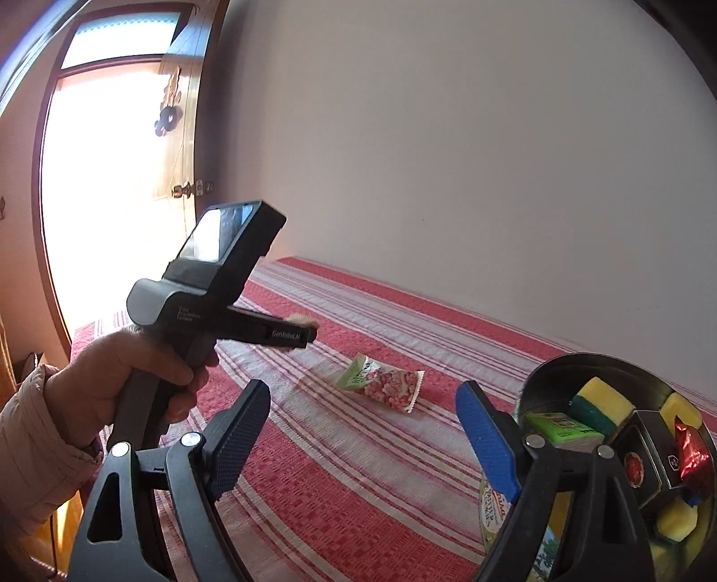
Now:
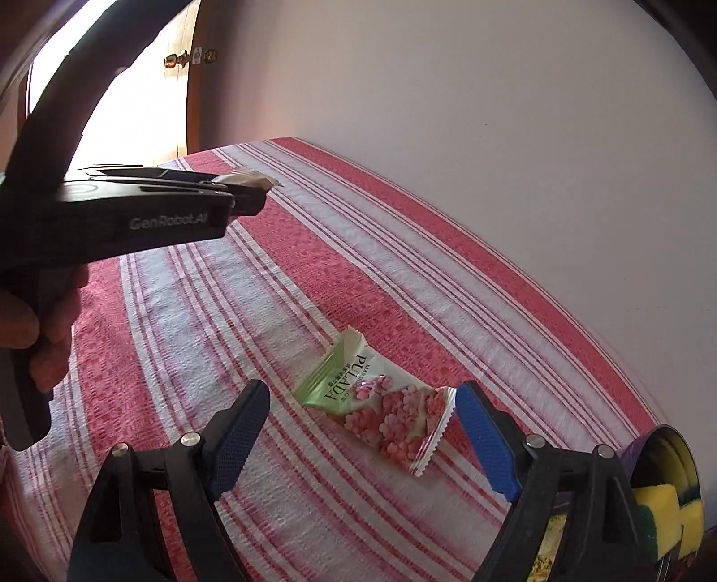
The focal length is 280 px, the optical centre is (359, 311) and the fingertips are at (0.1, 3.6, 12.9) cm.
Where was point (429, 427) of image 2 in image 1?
[410, 390]
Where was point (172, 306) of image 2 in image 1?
[253, 362]
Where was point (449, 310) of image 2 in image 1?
[417, 343]
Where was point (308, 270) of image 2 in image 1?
[330, 337]
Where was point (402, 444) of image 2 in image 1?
[397, 398]
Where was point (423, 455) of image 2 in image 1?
[410, 403]
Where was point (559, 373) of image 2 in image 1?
[504, 361]
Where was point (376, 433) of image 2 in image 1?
[381, 392]
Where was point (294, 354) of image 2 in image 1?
[332, 373]
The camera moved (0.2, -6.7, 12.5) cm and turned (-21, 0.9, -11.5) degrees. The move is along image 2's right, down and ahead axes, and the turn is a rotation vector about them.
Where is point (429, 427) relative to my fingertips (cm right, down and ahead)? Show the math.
Same point in image 1: (410, 390)
Lens distortion: small
Corrected for the turn = (410, 390) rotated by (21, -0.9, 11.5) degrees = (398, 294)
Shift in y = 294 - 427 = -133 px
Pixels from centre = 294 - 311 = -17 px
Depth = (focal length * move down - pixels from centre * move ahead) / shift = (280 * (-6.7) - (-17) * 12.5) / (-133) = (-1876 - (-212.5)) / (-133) = -1663.5 / (-133) = 12.5 cm
Right of the camera ~ 3.4 cm
Down from the camera ~ 5.8 cm
Offset = (right, down, depth) - fingertips = (3.4, 5.8, 12.5) - (0.1, 3.6, 12.9) = (3.3, 2.2, -0.4) cm
Would closing now pinch that exact spot? no
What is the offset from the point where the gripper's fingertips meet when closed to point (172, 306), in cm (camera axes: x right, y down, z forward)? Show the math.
Same point in image 1: (253, 362)
Lens distortion: too large to triangulate
Estimated depth ~ 14.3 cm
Right of the camera ~ -11.4 cm
Down from the camera ~ -0.3 cm
Offset = (right, down, depth) - fingertips = (-11.4, -0.3, 14.3) - (0.1, 3.6, 12.9) = (-11.5, -3.9, 1.4) cm
Would closing now pinch that exact spot? no
